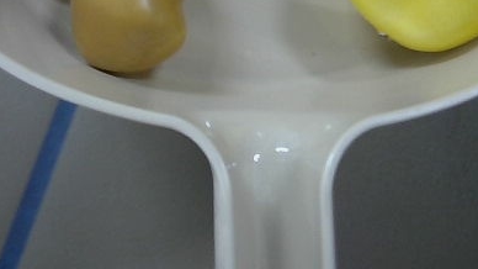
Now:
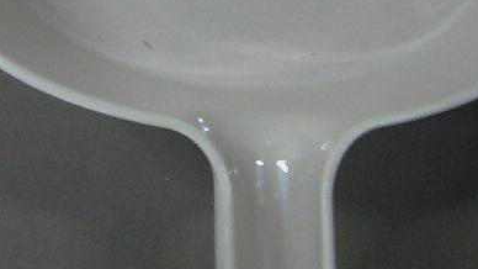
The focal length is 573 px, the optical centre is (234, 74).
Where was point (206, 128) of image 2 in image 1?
moved
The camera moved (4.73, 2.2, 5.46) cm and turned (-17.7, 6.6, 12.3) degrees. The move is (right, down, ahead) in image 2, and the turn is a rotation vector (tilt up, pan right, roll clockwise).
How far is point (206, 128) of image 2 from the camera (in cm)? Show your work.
In image 1: it moved, so can't triangulate
Depth by eye: about 15.3 cm
